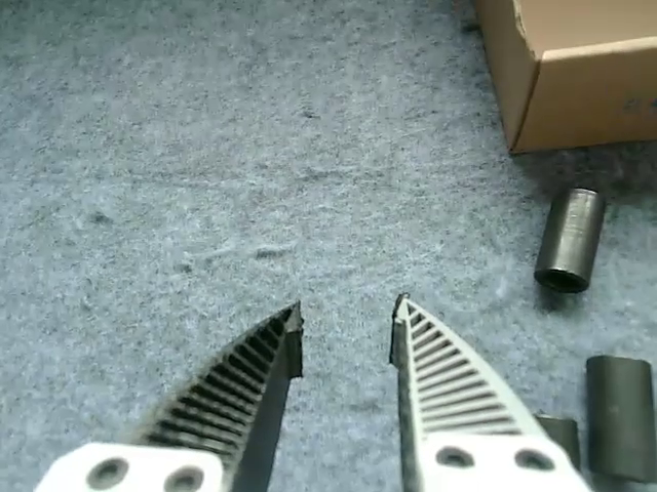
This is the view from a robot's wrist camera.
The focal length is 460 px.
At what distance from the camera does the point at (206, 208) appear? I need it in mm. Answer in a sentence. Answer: Looking through the camera, the point at (206, 208) is about 210 millimetres away.
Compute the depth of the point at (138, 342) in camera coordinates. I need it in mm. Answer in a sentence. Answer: The point at (138, 342) appears at a camera distance of 188 millimetres.
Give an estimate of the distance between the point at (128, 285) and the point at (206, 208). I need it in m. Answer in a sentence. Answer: Going straight from the point at (128, 285) to the point at (206, 208) covers 0.047 metres.
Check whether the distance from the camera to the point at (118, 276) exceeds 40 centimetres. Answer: no
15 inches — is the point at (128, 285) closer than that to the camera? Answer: yes
